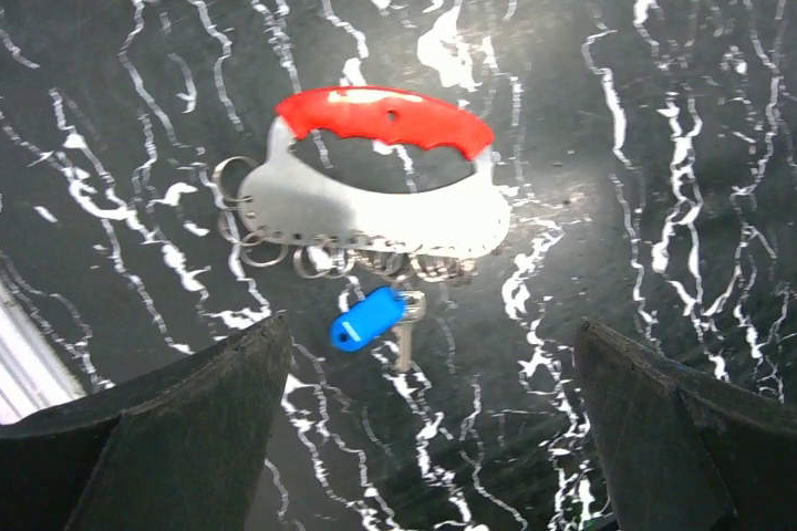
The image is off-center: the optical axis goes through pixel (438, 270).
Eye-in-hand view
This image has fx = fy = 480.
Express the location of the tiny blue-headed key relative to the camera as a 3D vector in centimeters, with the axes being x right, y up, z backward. (-3.6, -2.5, -28.3)
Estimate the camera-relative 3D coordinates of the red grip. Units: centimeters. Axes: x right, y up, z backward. (-2.7, 8.5, -26.3)
